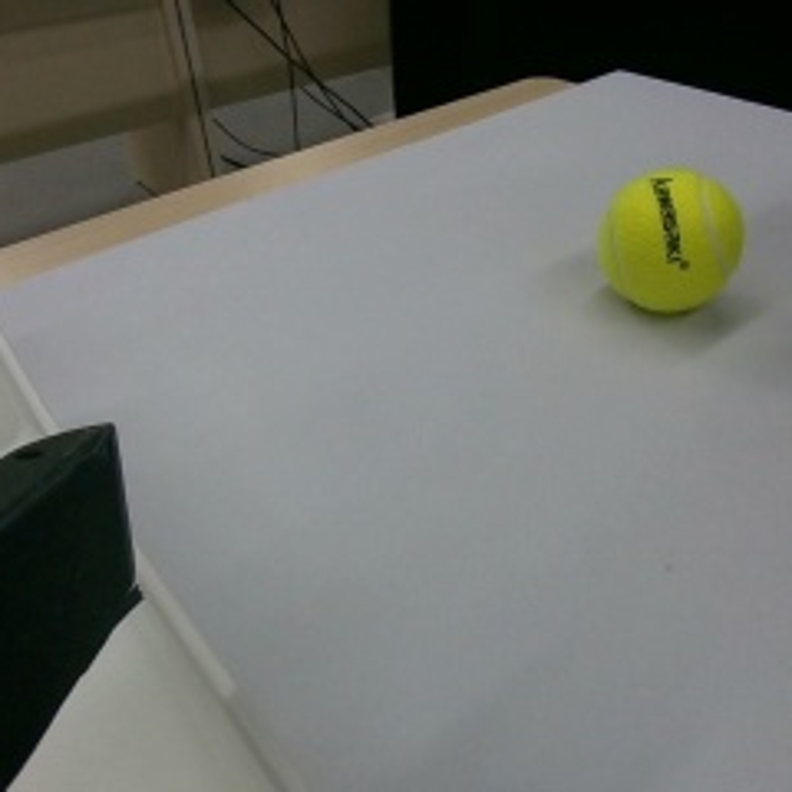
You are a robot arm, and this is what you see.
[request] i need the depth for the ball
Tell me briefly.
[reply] The ball is at a depth of 32.2 cm.
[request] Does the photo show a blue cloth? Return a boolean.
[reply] false
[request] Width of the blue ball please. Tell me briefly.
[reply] I don't see the blue ball anywhere in the frame.
